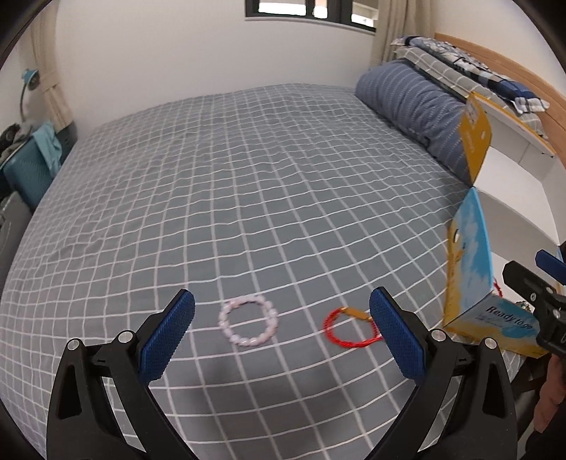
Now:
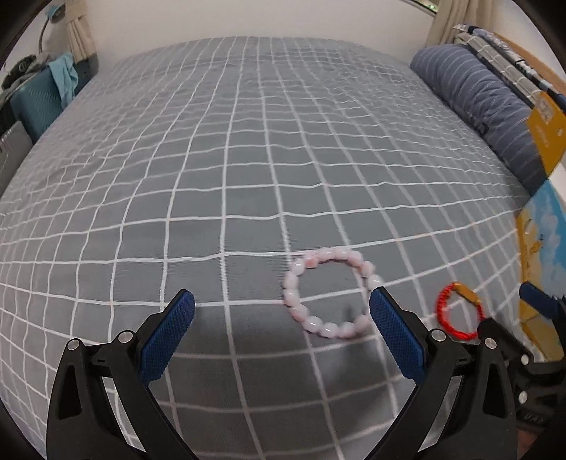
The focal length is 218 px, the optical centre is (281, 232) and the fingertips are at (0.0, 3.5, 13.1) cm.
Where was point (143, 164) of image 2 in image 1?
[133, 246]
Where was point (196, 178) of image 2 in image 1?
[169, 257]
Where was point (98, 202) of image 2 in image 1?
[108, 275]
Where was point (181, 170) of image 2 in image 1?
[158, 251]
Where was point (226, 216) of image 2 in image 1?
[188, 282]
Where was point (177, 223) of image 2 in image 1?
[161, 289]
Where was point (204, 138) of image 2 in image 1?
[171, 223]
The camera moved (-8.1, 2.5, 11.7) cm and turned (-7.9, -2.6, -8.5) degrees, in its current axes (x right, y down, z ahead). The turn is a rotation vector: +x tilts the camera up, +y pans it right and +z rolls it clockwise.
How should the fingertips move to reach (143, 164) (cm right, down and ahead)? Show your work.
Same point in image 1: (133, 246)
Lens distortion: too large to triangulate
Depth ≈ 22.3 cm
Right of the camera ≈ -17.3 cm
Down from the camera ≈ -8.4 cm
Offset = (right, down, depth) − fingertips = (-17.3, -8.4, 22.3) − (0.0, 3.5, 13.1) = (-17.3, -11.9, 9.2) cm
Would closing now pinch that exact spot? no
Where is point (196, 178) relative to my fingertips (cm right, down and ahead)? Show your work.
Same point in image 1: (169, 257)
Lens distortion: too large to triangulate
Depth ≈ 20.7 cm
Right of the camera ≈ -8.8 cm
Down from the camera ≈ -5.5 cm
Offset = (right, down, depth) − fingertips = (-8.8, -5.5, 20.7) − (0.0, 3.5, 13.1) = (-8.8, -9.0, 7.6) cm
Would closing now pinch that exact spot? no
